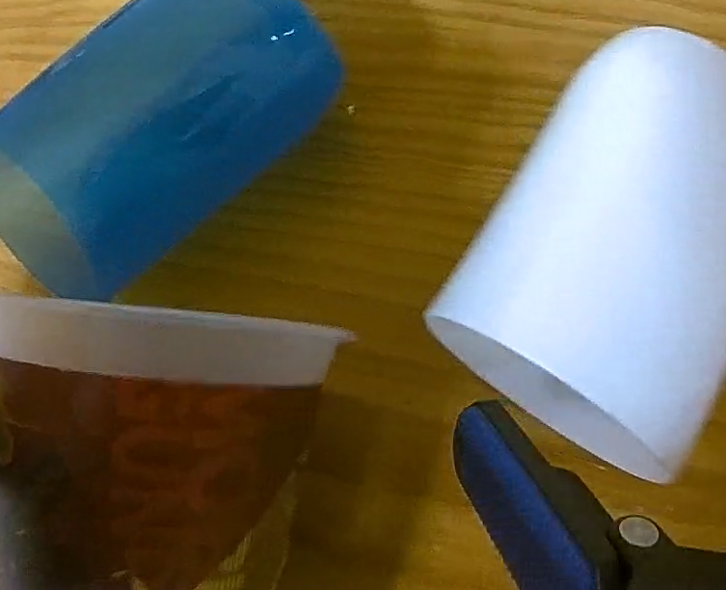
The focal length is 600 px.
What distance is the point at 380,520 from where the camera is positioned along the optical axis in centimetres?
15.0

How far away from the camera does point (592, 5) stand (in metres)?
0.179

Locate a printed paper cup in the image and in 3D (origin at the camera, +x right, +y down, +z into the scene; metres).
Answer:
(144,542), at (-0.033, 0.041, 0.086)

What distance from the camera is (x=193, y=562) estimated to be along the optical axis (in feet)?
0.294

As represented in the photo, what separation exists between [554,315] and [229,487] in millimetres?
64

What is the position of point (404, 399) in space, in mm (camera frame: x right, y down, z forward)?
(12, 28, 158)

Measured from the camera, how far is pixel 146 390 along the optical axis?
0.276 feet

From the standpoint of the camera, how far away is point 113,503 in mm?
84

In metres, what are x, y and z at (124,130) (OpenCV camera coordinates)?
(-0.058, -0.041, 0.136)

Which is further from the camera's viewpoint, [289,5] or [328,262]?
[328,262]

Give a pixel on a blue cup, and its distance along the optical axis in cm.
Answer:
(153, 127), 13.8 cm

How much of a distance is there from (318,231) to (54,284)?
0.078m

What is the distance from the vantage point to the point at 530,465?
0.315 ft

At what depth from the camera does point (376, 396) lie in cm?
15.9

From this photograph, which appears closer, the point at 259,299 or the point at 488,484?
the point at 488,484

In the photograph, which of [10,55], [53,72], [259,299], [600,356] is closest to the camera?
[600,356]

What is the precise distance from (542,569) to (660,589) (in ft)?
0.073

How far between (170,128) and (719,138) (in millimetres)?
130

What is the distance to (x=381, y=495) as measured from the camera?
0.151m

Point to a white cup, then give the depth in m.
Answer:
[626,233], 0.107 m
